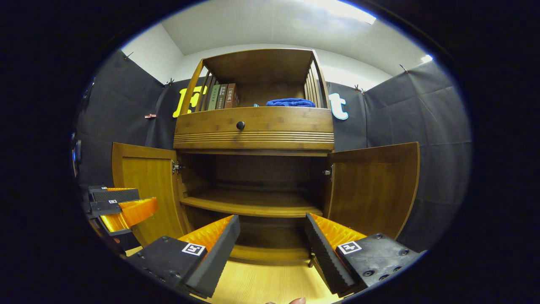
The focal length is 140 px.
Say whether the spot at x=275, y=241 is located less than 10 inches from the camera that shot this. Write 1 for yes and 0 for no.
0

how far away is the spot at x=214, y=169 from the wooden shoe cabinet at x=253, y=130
18.5 inches

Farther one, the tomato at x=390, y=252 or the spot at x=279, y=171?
No tomato in view, so I can't say.

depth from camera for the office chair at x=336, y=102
This photo doesn't show any office chair.

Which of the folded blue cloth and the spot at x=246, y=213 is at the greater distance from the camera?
The folded blue cloth

